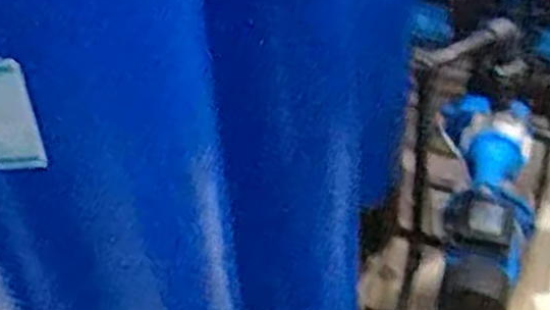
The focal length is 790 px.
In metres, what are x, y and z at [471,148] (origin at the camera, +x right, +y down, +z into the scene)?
(0.341, -0.012, 1.370)

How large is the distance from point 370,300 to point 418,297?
11.3 cm

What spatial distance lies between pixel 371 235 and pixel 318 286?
2.149 ft

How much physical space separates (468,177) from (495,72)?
0.188 m

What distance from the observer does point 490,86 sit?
4.555 ft

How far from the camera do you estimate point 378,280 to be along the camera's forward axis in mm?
1596

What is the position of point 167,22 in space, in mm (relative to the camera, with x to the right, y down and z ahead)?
(-74, -91, 555)

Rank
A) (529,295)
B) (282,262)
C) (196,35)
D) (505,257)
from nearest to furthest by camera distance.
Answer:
(196,35) < (282,262) < (505,257) < (529,295)

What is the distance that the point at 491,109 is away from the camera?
139.2 centimetres

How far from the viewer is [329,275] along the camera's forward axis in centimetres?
116.9

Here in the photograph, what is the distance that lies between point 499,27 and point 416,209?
57.8 cm

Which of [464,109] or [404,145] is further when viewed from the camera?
[404,145]

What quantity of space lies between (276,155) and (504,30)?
0.452 metres

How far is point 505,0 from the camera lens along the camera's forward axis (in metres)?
1.601

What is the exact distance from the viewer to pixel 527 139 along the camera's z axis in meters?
1.315

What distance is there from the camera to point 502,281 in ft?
4.172

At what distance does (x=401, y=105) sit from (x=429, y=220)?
26.2cm

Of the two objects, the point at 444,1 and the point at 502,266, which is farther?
the point at 444,1

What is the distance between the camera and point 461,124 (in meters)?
1.398

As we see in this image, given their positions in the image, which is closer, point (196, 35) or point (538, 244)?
point (196, 35)

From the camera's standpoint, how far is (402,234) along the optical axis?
170.8 centimetres

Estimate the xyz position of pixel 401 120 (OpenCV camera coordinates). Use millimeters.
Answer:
(278, -75, 1734)

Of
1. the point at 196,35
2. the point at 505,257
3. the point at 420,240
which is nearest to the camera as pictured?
the point at 196,35
